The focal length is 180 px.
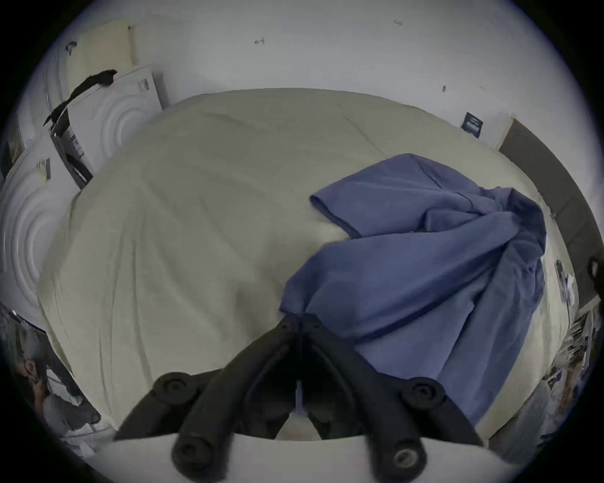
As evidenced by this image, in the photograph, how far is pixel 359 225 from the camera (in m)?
0.163

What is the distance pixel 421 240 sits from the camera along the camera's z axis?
5.59 inches

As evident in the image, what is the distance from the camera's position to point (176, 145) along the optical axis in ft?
0.895

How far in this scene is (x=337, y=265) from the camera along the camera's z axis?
138 millimetres

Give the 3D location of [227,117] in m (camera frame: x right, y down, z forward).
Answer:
(-0.179, -0.299, 0.335)

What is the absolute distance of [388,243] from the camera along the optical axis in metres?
0.141

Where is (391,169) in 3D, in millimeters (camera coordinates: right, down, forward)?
(120, -98, 209)

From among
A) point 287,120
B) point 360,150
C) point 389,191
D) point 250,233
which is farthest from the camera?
point 287,120

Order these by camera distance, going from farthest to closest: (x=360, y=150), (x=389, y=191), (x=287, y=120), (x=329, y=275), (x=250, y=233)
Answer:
(x=287, y=120), (x=360, y=150), (x=389, y=191), (x=250, y=233), (x=329, y=275)

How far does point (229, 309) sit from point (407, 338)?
142 mm

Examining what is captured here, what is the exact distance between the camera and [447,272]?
0.136 meters

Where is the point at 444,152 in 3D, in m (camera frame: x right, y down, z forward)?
(0.334, -0.211, 0.297)

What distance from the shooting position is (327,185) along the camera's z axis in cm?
19.6

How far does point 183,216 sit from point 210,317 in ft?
0.392

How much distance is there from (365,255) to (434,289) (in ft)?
0.263

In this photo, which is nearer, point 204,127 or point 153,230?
point 153,230

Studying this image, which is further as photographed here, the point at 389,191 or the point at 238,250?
the point at 389,191

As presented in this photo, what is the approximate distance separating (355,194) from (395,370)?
0.558 feet

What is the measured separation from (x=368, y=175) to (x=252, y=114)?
326 mm

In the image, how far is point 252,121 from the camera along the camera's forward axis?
12.11 inches

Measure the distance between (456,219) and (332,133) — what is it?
240 mm

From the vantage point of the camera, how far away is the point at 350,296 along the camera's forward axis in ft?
0.419

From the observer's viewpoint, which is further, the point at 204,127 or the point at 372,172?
the point at 204,127
